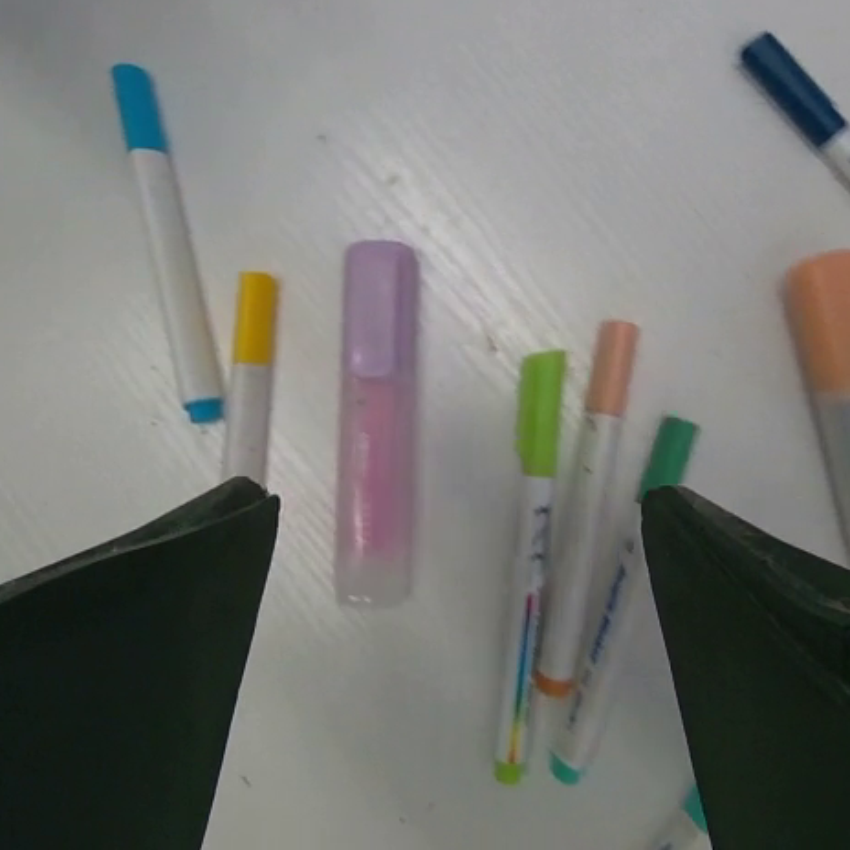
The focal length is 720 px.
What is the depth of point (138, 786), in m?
0.088
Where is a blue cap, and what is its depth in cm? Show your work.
Location: (768, 61)
Edge pixels: (751, 42), (832, 134)
Apparent size = sqrt((832 - 751)^2 + (134 - 42)^2) = 123 px
Physical size ≈ 4.0 cm
Distance = focal length * physical size / apparent size = 720 * 4.0 / 123 = 23.4 cm
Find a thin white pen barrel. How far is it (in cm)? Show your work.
Location: (528, 570)
Edge pixels: (510, 762), (538, 478)
Apparent size = sqrt((538 - 510)^2 + (762 - 478)^2) = 285 px
Physical size ≈ 9.2 cm
Distance = focal length * physical size / apparent size = 720 * 9.2 / 285 = 23.2 cm
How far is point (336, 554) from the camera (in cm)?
23.9
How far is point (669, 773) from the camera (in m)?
0.236
